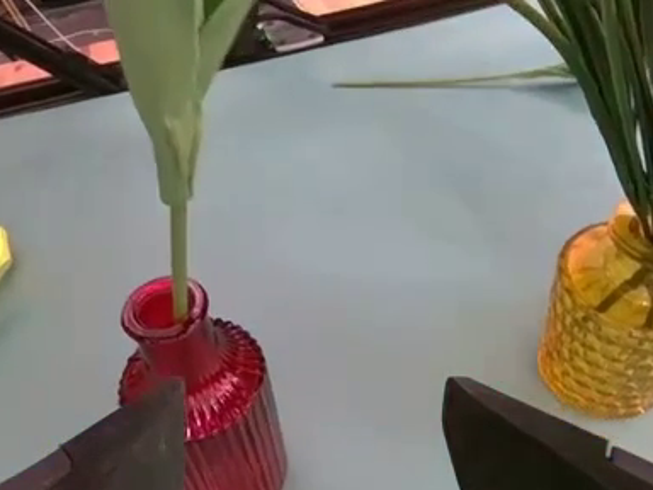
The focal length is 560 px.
<question>Is the claim 'the red vase at (201, 405) is not on the right side of the photo' correct?
(a) no
(b) yes</question>
<answer>b</answer>
<question>If the yellow vase at (633, 320) switched sides relative to the gripper, would it end up on the camera's left?
(a) no
(b) yes</question>
<answer>b</answer>
<question>Which half of the frame is the worse place to drop a tool that must not touch the red vase at (201, 405), right or left?
(a) right
(b) left</question>
<answer>b</answer>
<question>Moving straight from the camera at a steady speed, which of the red vase at (201, 405) or the yellow tulip at (167, 102) would be reached later?
(a) the red vase
(b) the yellow tulip</question>
<answer>a</answer>
<question>If the yellow vase at (633, 320) were pushed straight away from the yellow tulip at (167, 102), which way would it move from the camera's view, right or left?
(a) right
(b) left</question>
<answer>a</answer>
<question>If the camera moved only as far as the yellow tulip at (167, 102) is away, would it still fall short of the red vase at (201, 405)?
(a) no
(b) yes</question>
<answer>b</answer>
